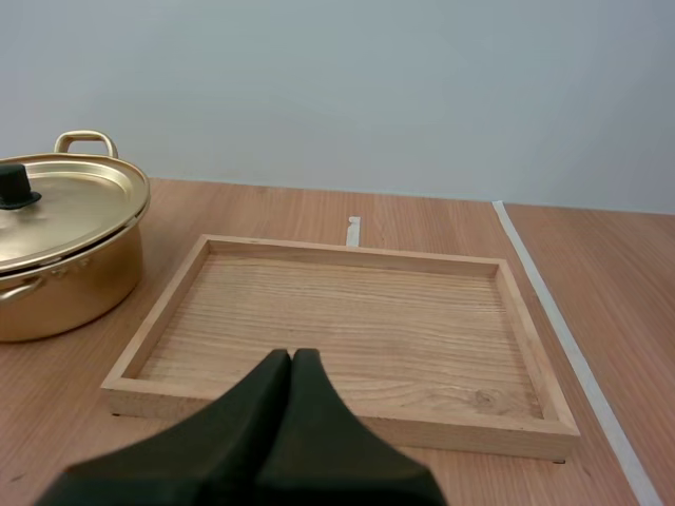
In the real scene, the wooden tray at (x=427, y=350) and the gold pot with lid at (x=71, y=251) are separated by 9 in, point to point.
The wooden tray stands 1 in high.
